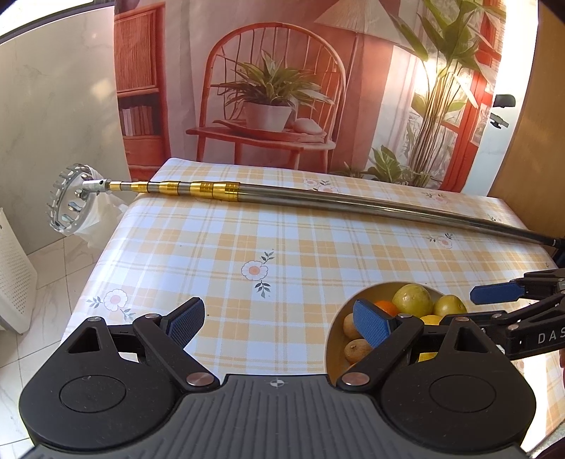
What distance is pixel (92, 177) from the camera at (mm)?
423 mm.
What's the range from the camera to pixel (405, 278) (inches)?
12.5 in.
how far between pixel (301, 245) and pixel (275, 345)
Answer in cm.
14.9 cm.
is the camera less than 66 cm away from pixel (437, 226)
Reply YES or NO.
YES.
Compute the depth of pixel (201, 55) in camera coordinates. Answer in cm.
59.9 cm.
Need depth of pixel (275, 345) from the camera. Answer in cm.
24.0 cm.
